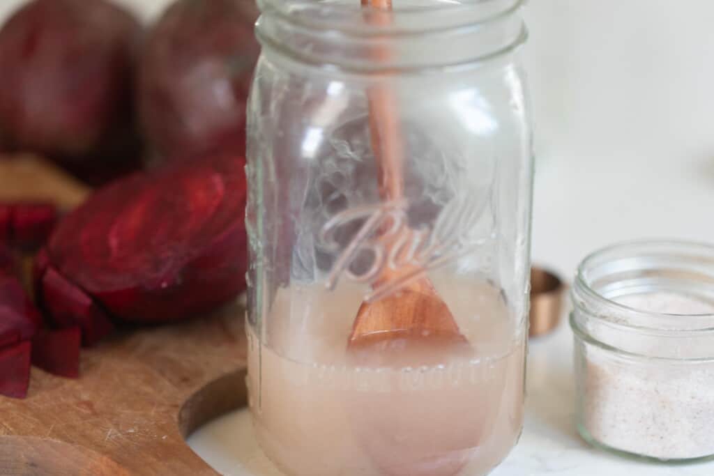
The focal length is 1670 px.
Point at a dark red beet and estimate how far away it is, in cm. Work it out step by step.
Location: (157, 242)
Opposite edges: (42, 288), (244, 207)
Size in the image = √((244 - 42)² + (288 - 207)²) = 218 px
Actual size ≈ 8.6 cm
Distance from the camera = focal length · actual size / size in the image = 1670 · 8.6 / 218 = 65.9 cm
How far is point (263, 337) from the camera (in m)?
0.57
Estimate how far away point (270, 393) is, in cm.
57.0
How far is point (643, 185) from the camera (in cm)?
82.5
